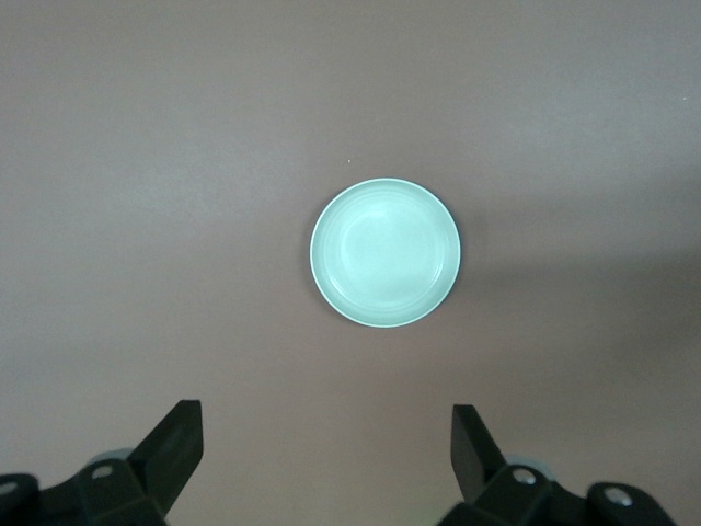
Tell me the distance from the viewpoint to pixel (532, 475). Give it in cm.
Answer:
The estimated depth of pixel (532, 475) from the camera is 9.7 cm.
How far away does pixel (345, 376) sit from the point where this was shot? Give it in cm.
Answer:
From the viewpoint of this photo, pixel (345, 376) is 56.4 cm away.
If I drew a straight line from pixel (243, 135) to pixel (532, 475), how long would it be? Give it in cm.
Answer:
The real-world distance between pixel (243, 135) and pixel (532, 475) is approximately 50.3 cm.
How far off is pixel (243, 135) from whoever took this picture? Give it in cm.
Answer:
The camera sees pixel (243, 135) at a depth of 51.8 cm.
